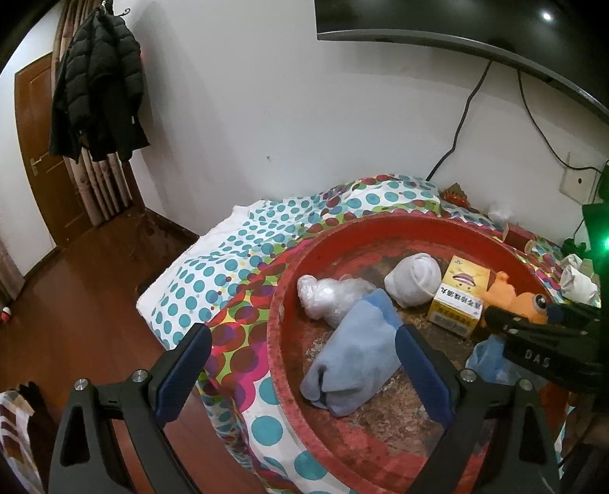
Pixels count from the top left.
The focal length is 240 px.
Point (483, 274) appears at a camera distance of 21 cm.
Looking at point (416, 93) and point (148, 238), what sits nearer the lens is point (416, 93).
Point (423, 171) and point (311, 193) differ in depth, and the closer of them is point (423, 171).
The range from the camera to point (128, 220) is 182 cm.
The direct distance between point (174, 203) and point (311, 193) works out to 102 cm.
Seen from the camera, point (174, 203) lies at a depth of 127 cm.
